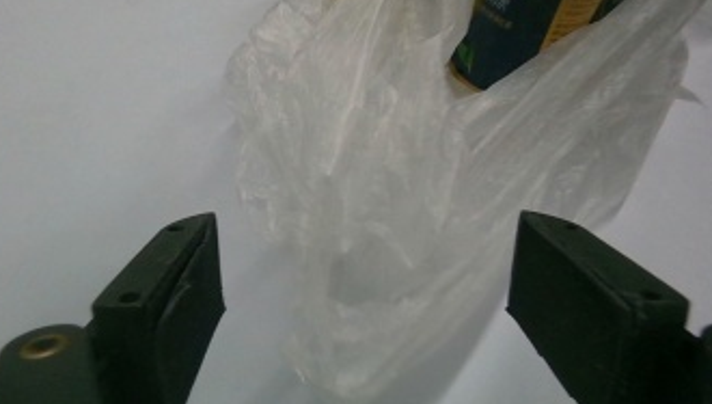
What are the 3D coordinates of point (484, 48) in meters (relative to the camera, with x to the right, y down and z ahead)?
(0.056, -0.067, 0.212)

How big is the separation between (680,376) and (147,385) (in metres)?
0.08

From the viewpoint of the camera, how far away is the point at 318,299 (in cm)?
17.2

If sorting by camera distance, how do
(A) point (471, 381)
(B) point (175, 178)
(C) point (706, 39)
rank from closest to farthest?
(A) point (471, 381)
(B) point (175, 178)
(C) point (706, 39)

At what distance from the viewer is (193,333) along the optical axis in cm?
8.1

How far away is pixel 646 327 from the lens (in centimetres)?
7.0

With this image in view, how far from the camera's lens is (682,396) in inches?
2.70

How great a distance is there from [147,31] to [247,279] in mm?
176

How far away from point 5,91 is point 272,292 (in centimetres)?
17.1

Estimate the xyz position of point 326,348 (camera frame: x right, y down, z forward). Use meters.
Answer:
(-0.010, 0.051, 0.161)

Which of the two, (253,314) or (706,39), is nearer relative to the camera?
(253,314)

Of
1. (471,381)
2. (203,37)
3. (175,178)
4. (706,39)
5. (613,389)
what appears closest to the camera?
(613,389)

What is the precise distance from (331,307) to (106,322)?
0.11m

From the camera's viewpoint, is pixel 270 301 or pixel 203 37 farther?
pixel 203 37

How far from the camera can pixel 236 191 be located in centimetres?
20.0

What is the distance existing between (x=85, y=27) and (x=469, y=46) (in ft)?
0.69

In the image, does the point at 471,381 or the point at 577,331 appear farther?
the point at 471,381

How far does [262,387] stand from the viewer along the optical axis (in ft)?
0.49

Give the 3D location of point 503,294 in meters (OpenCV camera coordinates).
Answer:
(0.057, 0.036, 0.186)

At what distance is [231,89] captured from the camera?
0.794ft

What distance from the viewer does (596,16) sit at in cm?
19.8

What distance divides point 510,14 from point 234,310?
0.16 metres

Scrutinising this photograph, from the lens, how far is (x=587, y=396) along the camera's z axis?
0.256 ft
